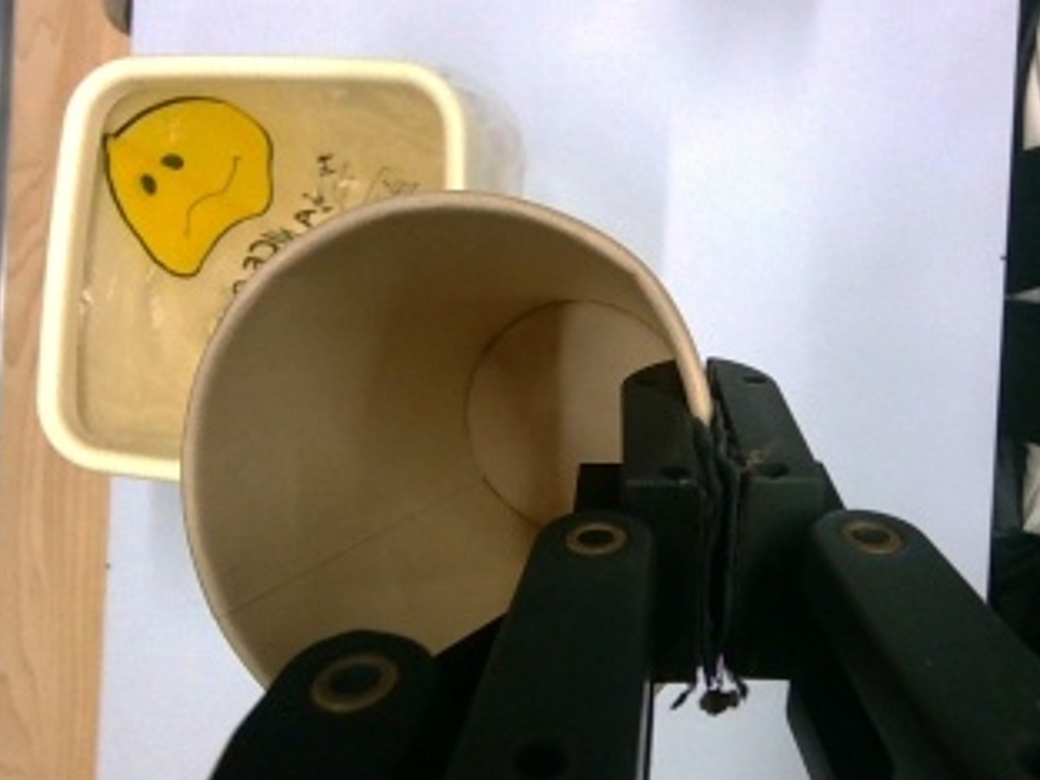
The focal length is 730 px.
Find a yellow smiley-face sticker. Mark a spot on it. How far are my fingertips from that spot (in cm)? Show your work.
Where the fingertips would meet: pixel (685, 448), depth ≈ 11.4 cm
Yellow smiley-face sticker: pixel (188, 151), depth ≈ 30.5 cm
Forward = object depth − fingertip depth = 30.5 − 11.4 = 19.1 cm
Right of the fingertips ≈ -19.4 cm
Down from the fingertips ≈ -11.3 cm
Distance = √(forward² + right² + down²) = √(19.1² + (-19.4)² + (-11.3)²) = 29.5 cm
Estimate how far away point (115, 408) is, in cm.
29.1
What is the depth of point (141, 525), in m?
0.429
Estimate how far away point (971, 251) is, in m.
0.377
